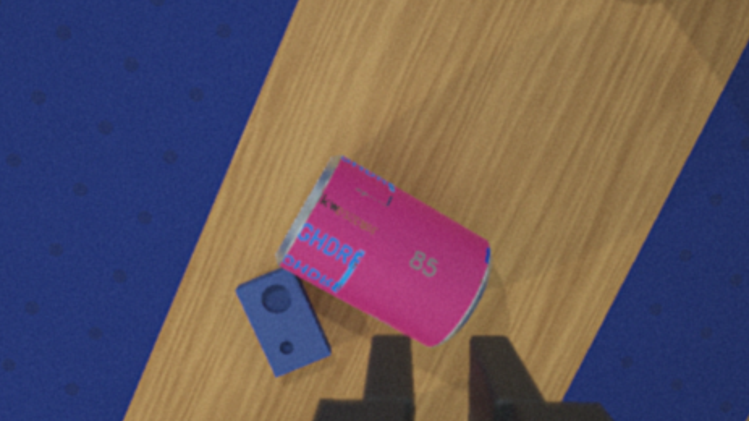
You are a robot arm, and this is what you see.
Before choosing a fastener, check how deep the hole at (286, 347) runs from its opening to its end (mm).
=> 5
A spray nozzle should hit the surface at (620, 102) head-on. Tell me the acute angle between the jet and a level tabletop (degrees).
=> 90
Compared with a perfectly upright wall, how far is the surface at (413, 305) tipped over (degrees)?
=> 70
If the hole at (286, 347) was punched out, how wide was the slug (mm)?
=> 9
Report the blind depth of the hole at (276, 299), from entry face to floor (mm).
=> 7
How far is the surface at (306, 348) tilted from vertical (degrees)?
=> 90
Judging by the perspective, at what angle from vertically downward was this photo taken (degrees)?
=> 9
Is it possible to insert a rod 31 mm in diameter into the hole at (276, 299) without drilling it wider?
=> No.
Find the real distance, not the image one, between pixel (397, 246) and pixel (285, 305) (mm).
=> 108
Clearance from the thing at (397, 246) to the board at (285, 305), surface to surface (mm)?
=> 11
